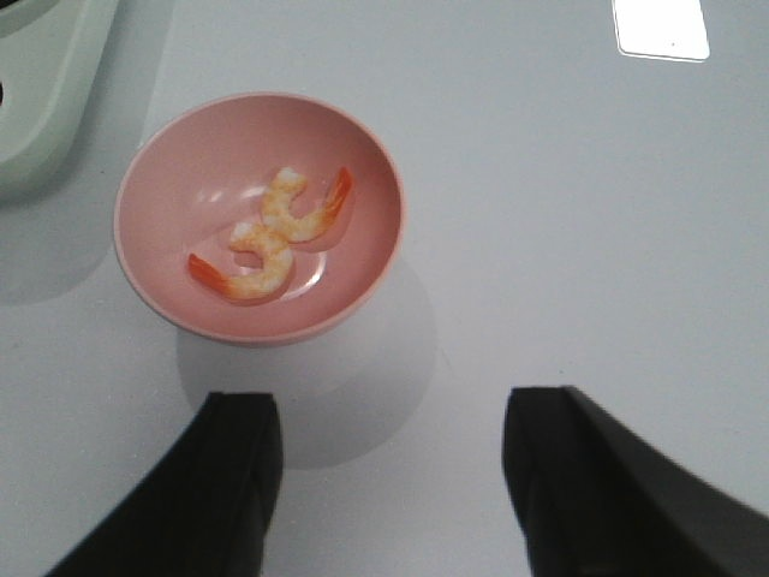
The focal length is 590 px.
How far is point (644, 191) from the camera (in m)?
0.365
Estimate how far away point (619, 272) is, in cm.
34.1
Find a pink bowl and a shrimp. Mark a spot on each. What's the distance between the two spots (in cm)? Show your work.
Pink bowl: at (196, 180), depth ≈ 31.2 cm
Shrimp: at (257, 239), depth ≈ 31.9 cm
Gap across the image ≈ 4.3 cm
Depth gap = 31.9 − 31.2 = 0.7 cm
Straight-line distance = √(gap across the image² + depth gap²) = √(4.3² + 0.7²) = 4.4 cm
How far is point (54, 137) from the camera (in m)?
0.300
